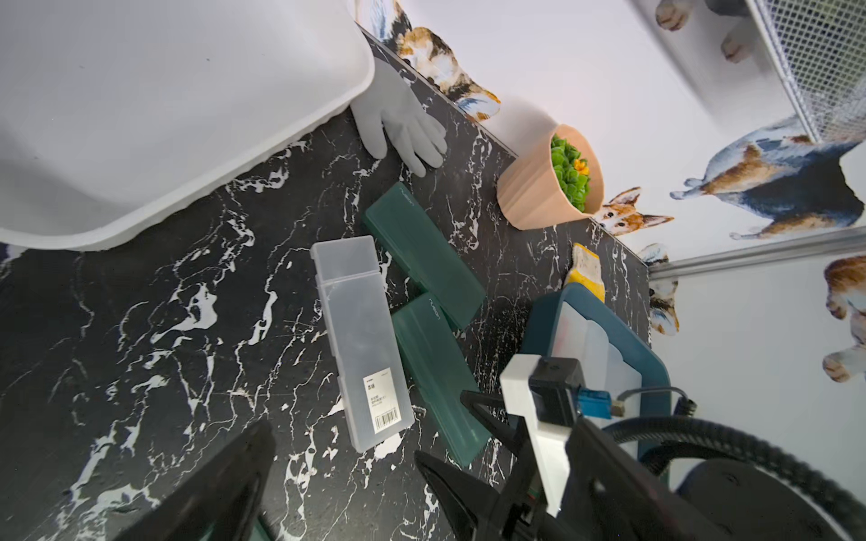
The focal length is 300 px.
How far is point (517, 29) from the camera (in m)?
0.435
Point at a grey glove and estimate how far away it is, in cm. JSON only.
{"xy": [389, 106], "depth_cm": 40.7}
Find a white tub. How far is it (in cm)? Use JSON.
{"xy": [151, 94], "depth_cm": 28.7}
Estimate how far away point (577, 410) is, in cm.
18.5
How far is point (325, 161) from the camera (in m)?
0.372
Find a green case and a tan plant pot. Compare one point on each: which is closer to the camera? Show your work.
Green case: at (401, 226), depth: about 38.2 cm
Tan plant pot: at (533, 201), depth: about 45.3 cm
Comparison: 38.2 < 45.3
Closer: green case
